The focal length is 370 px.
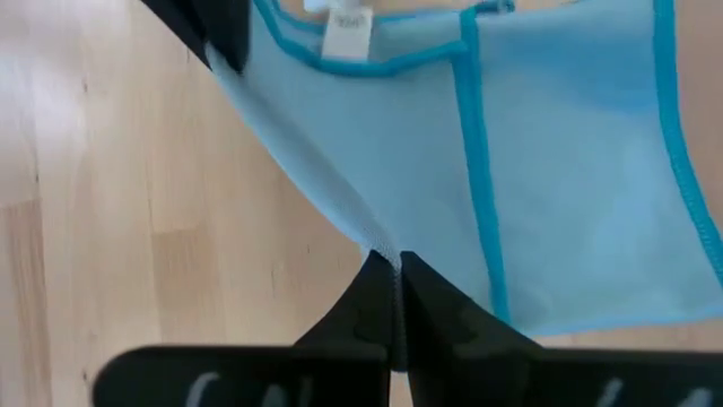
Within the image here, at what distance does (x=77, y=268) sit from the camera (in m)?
0.25

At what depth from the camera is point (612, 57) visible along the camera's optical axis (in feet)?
0.59

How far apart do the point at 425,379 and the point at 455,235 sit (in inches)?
5.10

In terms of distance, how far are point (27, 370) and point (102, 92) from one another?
0.20 meters

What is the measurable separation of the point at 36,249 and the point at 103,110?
0.361 ft

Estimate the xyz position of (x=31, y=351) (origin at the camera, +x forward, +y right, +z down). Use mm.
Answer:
(253, -229, 102)

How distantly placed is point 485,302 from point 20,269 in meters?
0.31

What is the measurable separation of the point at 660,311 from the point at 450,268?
10.0cm

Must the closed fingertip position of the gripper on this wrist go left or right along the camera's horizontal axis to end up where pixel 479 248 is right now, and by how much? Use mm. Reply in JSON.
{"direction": "right", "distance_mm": 53}

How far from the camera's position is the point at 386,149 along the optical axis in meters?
0.20

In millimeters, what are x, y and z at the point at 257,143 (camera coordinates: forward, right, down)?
(219, -62, -37)

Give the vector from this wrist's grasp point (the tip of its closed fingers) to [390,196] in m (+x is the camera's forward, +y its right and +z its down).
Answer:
(0.090, 0.006, -0.023)

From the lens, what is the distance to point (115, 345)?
23.6 cm

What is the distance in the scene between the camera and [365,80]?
0.685 ft

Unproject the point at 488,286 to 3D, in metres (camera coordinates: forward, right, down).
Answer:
(0.190, 0.067, 0.043)

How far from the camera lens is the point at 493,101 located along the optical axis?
197mm

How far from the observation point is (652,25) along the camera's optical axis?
0.570 feet

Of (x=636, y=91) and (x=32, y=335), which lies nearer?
(x=636, y=91)

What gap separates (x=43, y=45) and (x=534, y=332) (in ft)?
1.22

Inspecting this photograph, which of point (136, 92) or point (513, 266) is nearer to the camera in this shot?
point (513, 266)

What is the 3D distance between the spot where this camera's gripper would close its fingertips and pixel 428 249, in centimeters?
9.0

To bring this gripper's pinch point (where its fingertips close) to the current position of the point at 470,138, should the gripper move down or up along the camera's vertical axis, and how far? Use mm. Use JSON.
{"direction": "up", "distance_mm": 54}

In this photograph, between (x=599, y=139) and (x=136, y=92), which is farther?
(x=136, y=92)

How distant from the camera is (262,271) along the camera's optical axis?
0.21 m

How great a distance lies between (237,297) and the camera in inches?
8.57
